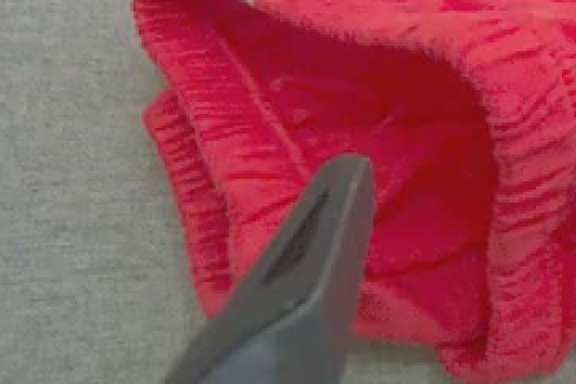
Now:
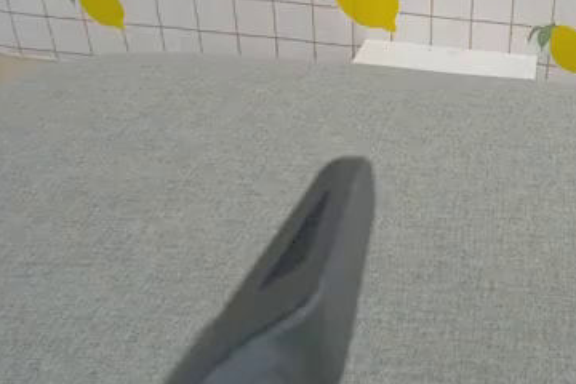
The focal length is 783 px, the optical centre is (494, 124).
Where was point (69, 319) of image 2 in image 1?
out of view
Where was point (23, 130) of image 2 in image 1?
out of view
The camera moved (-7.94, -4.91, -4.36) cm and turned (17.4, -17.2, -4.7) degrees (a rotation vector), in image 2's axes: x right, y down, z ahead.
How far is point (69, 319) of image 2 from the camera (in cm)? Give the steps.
Same point in image 1: out of view, so can't triangulate
Depth by eye ≈ 26.4 cm
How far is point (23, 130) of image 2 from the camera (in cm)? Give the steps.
Same point in image 1: out of view, so can't triangulate
Depth by eye ≈ 38.2 cm
